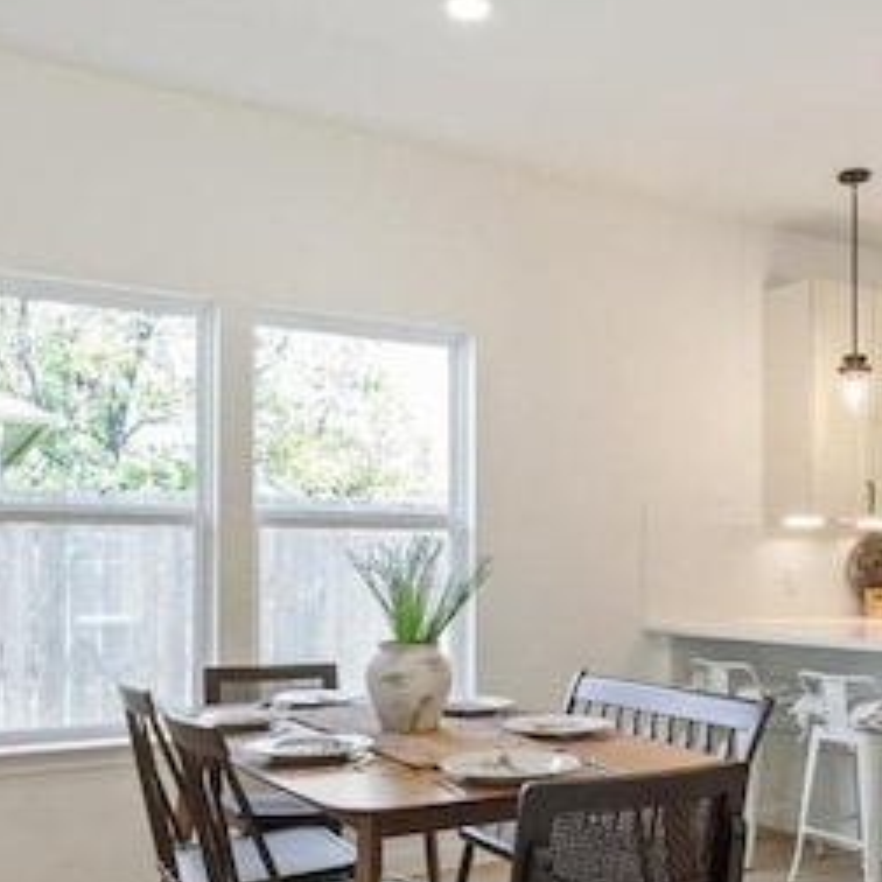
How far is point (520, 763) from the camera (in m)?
2.155
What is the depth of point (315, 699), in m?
3.061
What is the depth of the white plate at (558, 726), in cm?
265.6
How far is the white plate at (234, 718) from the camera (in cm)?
274.4
